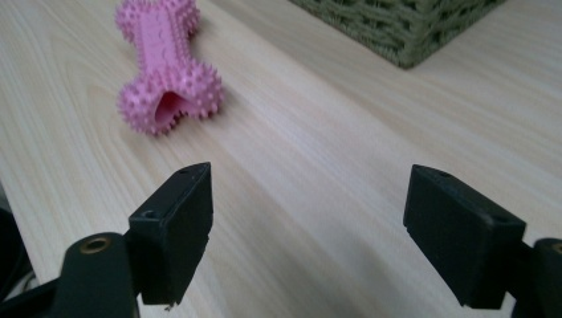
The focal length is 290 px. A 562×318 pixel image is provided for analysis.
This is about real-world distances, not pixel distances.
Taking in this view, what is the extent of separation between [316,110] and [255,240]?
0.08 m

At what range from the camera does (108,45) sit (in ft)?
0.74

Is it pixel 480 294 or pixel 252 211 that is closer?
pixel 480 294

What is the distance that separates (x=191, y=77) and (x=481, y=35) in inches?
7.39

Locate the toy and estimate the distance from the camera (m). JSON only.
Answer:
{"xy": [167, 68], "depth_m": 0.160}

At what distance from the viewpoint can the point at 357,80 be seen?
179 mm

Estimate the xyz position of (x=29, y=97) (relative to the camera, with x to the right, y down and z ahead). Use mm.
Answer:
(-177, -43, 202)

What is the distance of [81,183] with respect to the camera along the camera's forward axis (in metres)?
0.16

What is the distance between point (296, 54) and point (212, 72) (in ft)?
0.21

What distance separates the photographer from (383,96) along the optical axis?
0.17 metres

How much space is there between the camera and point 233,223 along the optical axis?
13.9cm

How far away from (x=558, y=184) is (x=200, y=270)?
0.17 metres

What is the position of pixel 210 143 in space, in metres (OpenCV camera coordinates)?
(-0.040, -0.009, 0.165)

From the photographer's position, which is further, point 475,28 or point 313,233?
point 475,28

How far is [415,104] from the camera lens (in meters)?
0.17

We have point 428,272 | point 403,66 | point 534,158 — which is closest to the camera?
point 428,272

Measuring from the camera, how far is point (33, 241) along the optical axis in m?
0.14

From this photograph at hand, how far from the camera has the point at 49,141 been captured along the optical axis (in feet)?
0.59
